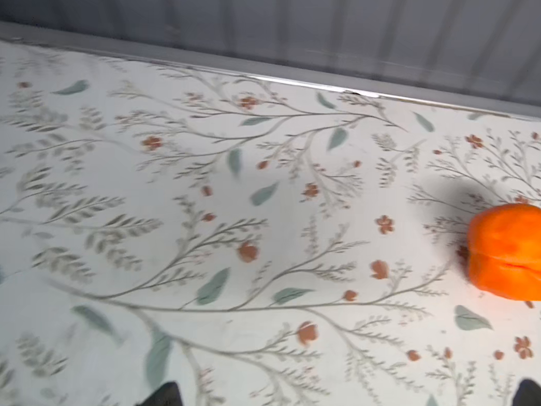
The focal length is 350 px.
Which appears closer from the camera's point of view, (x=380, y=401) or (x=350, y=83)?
(x=380, y=401)

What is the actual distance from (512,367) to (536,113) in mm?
282

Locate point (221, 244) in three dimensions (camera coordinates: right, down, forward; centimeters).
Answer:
(-3.5, 3.0, 28.8)

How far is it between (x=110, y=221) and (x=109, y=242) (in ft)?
0.052

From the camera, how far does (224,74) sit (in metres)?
0.387

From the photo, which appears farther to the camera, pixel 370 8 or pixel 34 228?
pixel 370 8

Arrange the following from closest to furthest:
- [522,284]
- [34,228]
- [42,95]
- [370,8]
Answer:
[522,284] → [34,228] → [370,8] → [42,95]

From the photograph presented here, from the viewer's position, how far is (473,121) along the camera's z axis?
346mm

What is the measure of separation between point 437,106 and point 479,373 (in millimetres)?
255

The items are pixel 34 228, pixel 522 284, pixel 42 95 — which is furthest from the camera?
pixel 42 95

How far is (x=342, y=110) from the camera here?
351mm

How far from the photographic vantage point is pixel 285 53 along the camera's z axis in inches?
15.76

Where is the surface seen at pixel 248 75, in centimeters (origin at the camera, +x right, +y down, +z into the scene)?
(-1.9, -12.6, 38.1)

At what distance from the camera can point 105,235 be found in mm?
294

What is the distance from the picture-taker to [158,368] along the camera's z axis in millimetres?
249

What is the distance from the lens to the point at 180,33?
1.328ft

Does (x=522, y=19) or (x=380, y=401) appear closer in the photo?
(x=380, y=401)

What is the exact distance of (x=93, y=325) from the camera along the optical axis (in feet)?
0.864

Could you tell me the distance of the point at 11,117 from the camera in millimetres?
345

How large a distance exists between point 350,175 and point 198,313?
0.165 metres

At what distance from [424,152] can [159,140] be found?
0.249m

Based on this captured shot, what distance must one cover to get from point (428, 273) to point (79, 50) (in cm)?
39.0

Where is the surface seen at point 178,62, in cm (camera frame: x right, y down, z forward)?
(-8.9, -13.6, 39.0)
